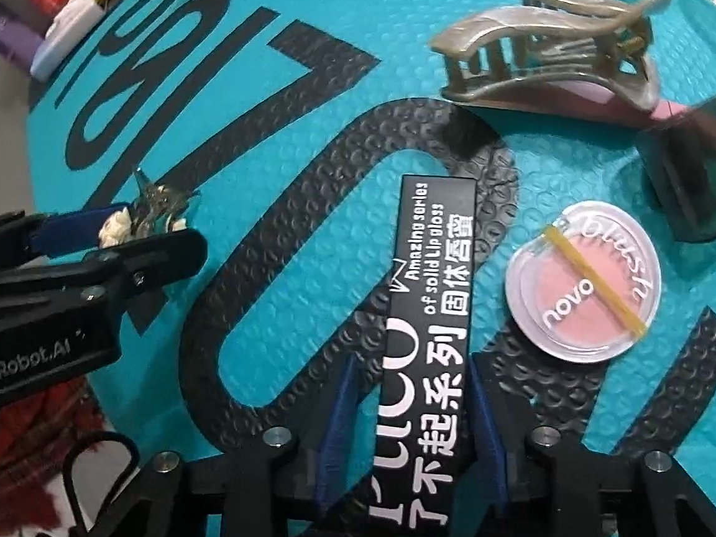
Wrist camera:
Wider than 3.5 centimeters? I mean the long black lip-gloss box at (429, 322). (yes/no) No.
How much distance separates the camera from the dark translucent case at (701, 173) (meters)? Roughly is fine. 0.10 meters.
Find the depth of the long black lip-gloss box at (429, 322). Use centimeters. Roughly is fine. 11 centimeters.
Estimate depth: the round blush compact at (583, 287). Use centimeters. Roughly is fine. 12 centimeters.
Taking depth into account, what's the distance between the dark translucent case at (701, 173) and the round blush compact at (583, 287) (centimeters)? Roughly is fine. 6 centimeters.
